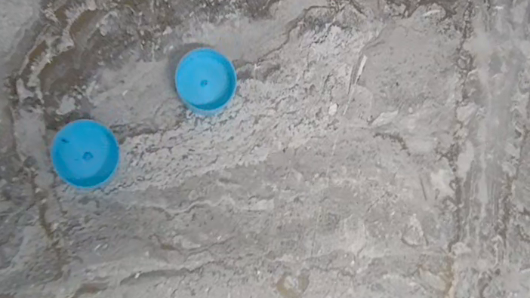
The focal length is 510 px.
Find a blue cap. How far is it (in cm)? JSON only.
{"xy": [83, 150], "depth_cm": 20.7}
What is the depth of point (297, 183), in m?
0.230
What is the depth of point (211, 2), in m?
0.231
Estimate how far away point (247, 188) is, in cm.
22.5
